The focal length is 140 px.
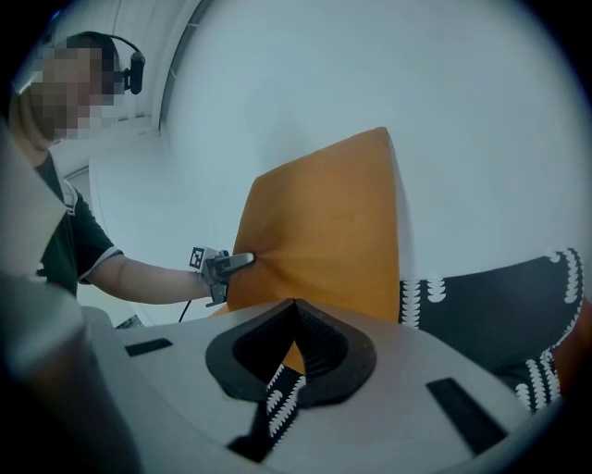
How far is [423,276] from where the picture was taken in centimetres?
28.2

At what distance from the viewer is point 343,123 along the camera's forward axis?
270mm

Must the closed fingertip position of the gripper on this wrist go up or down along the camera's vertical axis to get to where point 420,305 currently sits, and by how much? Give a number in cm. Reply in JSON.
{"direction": "down", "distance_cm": 11.5}

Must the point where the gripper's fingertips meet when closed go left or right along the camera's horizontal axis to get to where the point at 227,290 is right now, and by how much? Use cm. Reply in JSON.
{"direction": "left", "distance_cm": 16.0}

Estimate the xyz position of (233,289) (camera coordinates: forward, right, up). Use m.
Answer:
(0.301, -0.152, -0.125)

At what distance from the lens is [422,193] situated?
0.763 ft

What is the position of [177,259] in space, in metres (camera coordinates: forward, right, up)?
(1.135, -1.214, -0.235)

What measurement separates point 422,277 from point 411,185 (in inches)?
9.13

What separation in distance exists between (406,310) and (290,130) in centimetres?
58.1

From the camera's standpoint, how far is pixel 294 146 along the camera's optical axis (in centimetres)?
36.9

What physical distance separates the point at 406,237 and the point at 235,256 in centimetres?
40.2

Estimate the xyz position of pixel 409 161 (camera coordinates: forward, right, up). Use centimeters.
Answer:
(22.6, 23.3, 15.7)

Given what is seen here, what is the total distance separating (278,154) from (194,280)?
0.437 metres

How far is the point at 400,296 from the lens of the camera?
0.291 metres

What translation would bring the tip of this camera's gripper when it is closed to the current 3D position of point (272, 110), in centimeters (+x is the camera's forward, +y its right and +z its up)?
(24.8, -7.5, 45.6)

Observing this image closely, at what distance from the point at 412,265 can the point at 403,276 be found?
3.8cm

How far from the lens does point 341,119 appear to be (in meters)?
0.268

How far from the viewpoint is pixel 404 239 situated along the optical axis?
11.43 inches

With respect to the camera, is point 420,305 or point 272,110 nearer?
point 420,305

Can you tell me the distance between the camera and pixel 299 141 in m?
0.353

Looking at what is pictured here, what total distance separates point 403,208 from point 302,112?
360mm

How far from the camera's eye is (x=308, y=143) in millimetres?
341

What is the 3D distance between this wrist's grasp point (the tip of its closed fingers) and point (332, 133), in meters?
0.373
